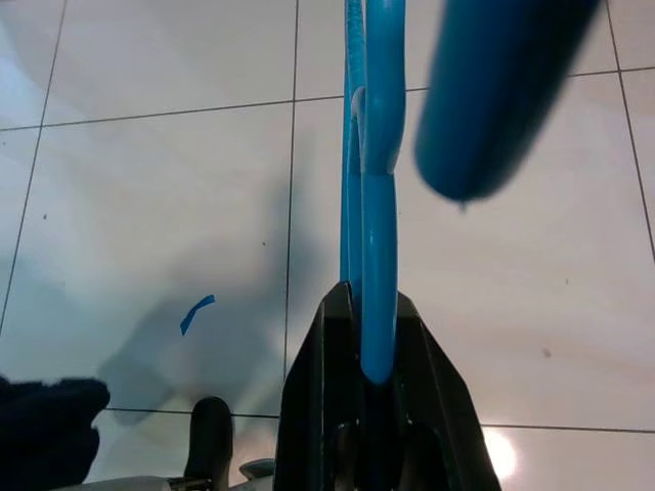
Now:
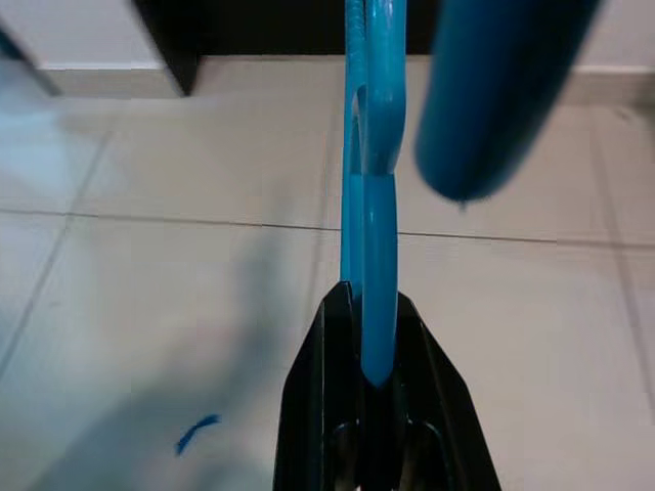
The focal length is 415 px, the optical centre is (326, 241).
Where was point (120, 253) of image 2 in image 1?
[97, 155]
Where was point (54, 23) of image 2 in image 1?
out of view
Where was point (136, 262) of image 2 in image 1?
[114, 161]
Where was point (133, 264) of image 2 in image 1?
[112, 164]
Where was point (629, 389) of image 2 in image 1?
[619, 204]
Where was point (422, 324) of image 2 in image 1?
on the gripper
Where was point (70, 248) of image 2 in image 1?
[48, 158]
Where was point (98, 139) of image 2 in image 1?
[49, 43]
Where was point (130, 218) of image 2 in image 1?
[99, 119]
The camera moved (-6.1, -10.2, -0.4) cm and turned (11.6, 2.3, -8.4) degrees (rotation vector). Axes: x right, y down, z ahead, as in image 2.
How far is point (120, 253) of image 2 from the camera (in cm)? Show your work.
Same point in image 1: (97, 155)
Lens distortion: small
Corrected for the turn = (97, 155) rotated by (-11.6, -2.3, 8.4) degrees = (91, 206)
Parallax in y = 206 − 253 = -47 px
Pixels from centre = 206 − 241 = -35 px
Depth = (focal length × move down − pixels from centre × move ahead) / parallax = (415 × (-10.2) − (-35) × (-0.4)) / (-47) = (-4233 − 14) / (-47) = -4247 / (-47) = 90.4 cm
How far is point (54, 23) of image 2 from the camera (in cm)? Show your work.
Same point in image 1: out of view, so can't triangulate
Depth by eye ≈ 92.0 cm
